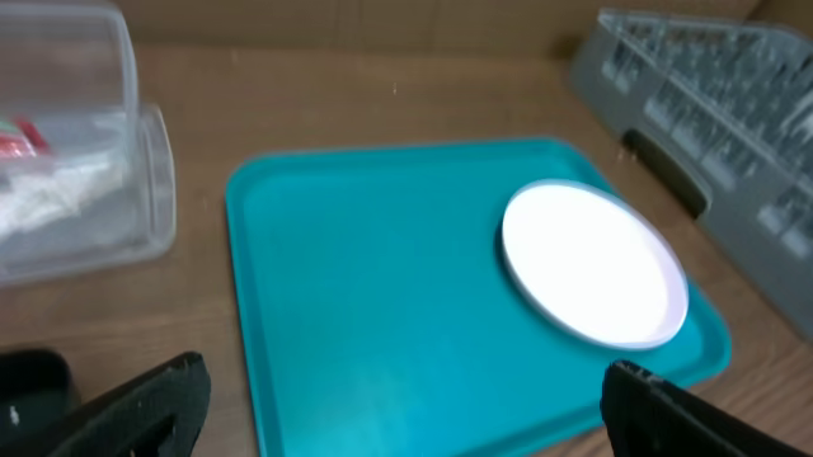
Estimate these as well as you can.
Of the teal tray at (408, 362) and the white plate at (591, 260), the one closer to the gripper's fingertips is the teal tray.
